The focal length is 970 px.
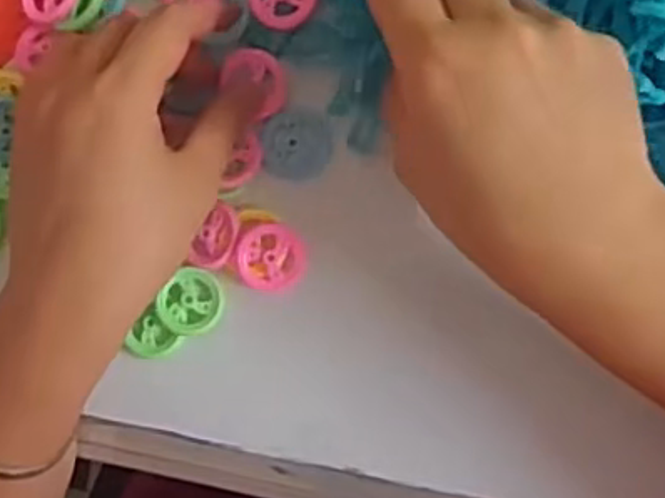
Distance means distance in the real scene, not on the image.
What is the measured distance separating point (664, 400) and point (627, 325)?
28mm

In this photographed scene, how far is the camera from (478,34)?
314 millimetres

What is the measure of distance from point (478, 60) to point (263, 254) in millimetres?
135

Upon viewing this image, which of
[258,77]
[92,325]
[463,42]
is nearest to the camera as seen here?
[463,42]

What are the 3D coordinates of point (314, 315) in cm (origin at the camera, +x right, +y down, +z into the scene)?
(-0.8, 2.8, 40.9)

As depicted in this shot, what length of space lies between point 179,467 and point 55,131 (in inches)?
6.25

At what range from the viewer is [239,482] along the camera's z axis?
0.416m

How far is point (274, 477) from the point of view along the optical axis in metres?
0.414

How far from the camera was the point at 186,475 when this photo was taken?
415 mm

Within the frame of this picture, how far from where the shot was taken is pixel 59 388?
0.355m

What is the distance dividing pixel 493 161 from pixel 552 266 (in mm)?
39

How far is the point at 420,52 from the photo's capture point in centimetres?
32.0

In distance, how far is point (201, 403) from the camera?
41.1 cm

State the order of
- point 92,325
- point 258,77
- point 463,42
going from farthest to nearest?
point 258,77 > point 92,325 > point 463,42

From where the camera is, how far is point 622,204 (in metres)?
0.318

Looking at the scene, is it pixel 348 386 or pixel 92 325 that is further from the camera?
pixel 348 386

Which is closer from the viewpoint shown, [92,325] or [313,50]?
[92,325]

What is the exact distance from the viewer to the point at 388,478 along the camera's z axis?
16.12 inches

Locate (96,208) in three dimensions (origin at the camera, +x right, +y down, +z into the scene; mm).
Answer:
(-85, -15, 341)

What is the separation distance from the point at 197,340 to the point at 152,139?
99 mm

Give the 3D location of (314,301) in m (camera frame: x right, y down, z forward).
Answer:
(-0.008, 0.022, 0.408)

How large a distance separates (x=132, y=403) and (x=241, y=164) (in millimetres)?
112

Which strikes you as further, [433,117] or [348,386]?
[348,386]
